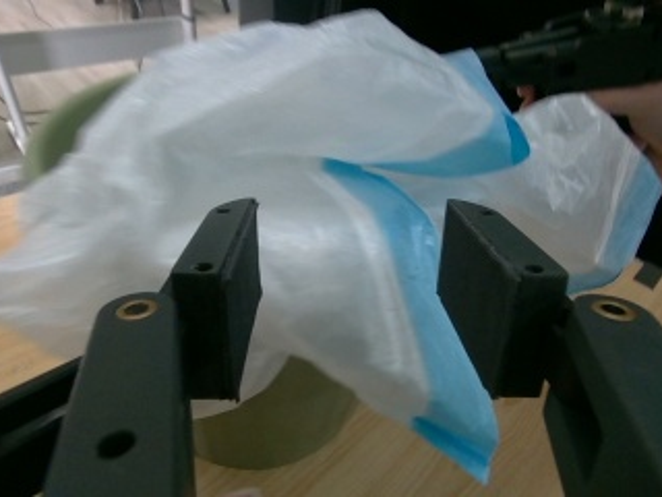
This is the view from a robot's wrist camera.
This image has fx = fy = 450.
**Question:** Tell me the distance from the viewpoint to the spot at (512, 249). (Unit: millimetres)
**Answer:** 84 millimetres

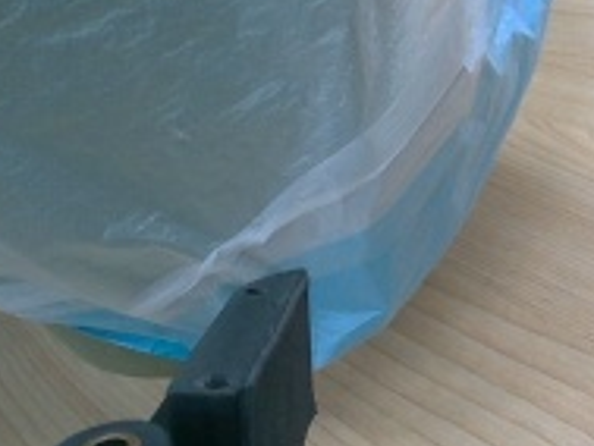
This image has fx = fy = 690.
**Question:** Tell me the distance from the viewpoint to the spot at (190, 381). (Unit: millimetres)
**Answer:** 77 millimetres

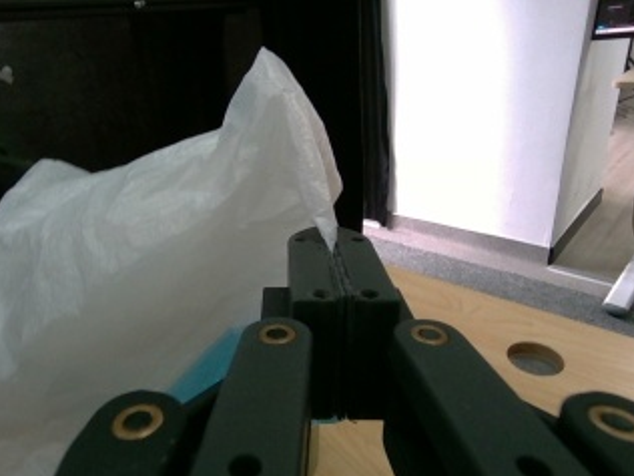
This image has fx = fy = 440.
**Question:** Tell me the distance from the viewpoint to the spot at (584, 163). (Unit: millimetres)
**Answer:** 1836 millimetres

